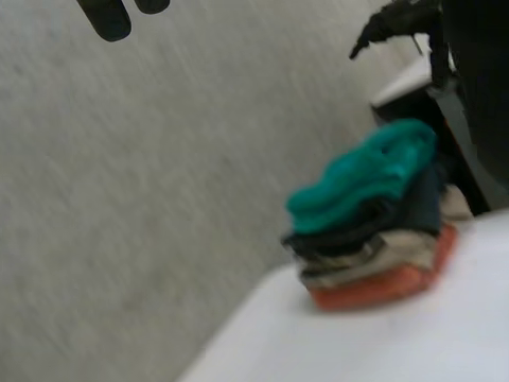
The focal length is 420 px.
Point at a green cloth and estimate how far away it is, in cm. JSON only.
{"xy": [381, 167], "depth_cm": 55.6}
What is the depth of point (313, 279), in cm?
63.7
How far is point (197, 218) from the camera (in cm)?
87.0
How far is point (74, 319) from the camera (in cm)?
62.5
